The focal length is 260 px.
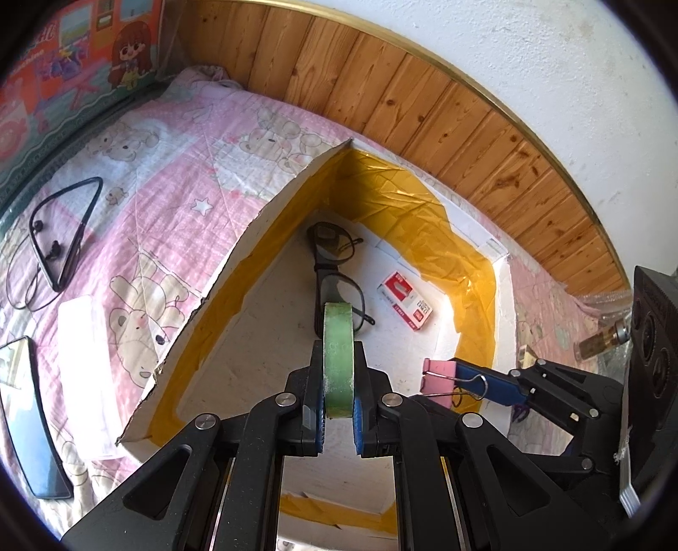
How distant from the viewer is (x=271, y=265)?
0.262 m

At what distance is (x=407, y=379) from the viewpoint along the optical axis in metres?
0.271

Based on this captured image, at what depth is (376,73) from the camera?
36.0 centimetres

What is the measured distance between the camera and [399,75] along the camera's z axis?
1.156 ft

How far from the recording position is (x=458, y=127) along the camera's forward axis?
0.398 meters

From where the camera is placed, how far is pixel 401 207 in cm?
27.9

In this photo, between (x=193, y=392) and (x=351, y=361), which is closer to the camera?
(x=351, y=361)

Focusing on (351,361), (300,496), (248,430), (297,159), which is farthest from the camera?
(297,159)

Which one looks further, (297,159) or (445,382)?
(297,159)

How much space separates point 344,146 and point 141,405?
26.0 centimetres

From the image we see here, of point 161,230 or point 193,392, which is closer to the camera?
point 193,392

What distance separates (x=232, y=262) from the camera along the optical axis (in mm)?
147

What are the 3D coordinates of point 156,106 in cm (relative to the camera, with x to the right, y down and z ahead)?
(-33.7, -32.9, 32.2)

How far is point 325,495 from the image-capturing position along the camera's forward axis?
0.603ft

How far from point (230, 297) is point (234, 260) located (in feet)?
0.145

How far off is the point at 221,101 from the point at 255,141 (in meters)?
0.144

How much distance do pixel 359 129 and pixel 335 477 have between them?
565 millimetres

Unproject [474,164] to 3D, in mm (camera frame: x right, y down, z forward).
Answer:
(288, -241, 450)

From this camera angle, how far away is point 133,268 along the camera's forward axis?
21.1cm

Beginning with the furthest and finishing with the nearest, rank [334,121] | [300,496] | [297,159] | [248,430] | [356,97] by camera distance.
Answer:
[334,121]
[356,97]
[297,159]
[300,496]
[248,430]

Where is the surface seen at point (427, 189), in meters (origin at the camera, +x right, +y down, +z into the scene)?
(0.096, -0.095, 0.250)

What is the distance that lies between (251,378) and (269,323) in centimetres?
5.6

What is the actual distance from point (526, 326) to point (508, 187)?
0.297 meters
